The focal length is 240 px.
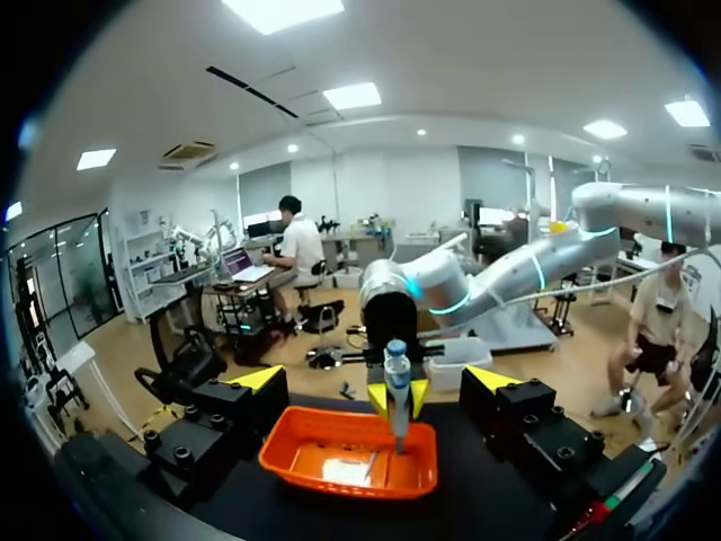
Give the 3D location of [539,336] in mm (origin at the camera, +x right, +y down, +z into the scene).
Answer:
(1540, 506, 1777)

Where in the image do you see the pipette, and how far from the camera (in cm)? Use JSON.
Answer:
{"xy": [395, 363], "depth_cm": 21.5}

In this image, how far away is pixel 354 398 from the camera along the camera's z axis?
1539 millimetres

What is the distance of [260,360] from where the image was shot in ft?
6.45

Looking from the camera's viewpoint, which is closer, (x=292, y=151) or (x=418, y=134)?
(x=418, y=134)

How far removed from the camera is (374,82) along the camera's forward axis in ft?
6.36

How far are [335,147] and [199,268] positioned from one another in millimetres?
3370

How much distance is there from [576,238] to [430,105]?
3.23 metres

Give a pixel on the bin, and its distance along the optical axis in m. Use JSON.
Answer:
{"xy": [423, 479], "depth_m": 0.313}

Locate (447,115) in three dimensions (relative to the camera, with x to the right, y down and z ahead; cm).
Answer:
(110.5, -242.3, 274.9)

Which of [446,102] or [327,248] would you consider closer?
[446,102]

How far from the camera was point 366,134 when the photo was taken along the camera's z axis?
359.9 cm

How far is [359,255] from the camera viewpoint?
3.71 m

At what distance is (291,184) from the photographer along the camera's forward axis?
497.5 cm

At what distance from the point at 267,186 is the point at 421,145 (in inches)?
144.91

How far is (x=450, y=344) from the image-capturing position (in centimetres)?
158.6

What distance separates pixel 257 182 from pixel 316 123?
2.86 meters

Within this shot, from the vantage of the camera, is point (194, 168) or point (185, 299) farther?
point (194, 168)

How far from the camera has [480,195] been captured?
455.8 cm
